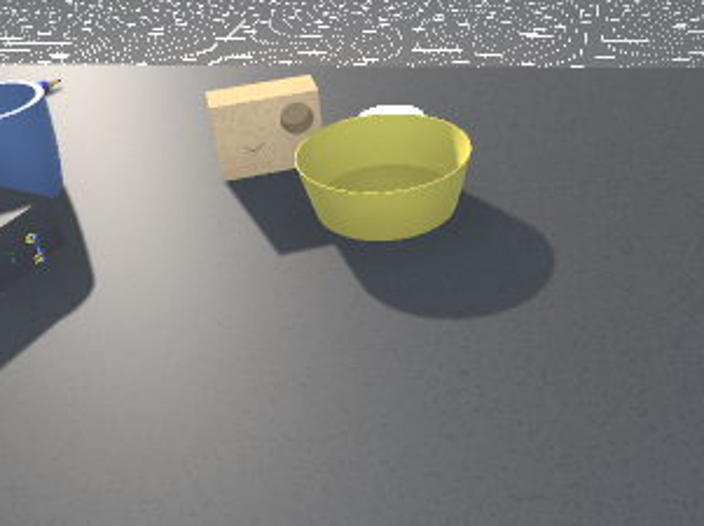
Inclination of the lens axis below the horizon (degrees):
34 deg
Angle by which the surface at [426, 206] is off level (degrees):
76 deg
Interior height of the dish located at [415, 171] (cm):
3.7 cm
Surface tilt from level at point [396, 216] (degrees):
76 deg
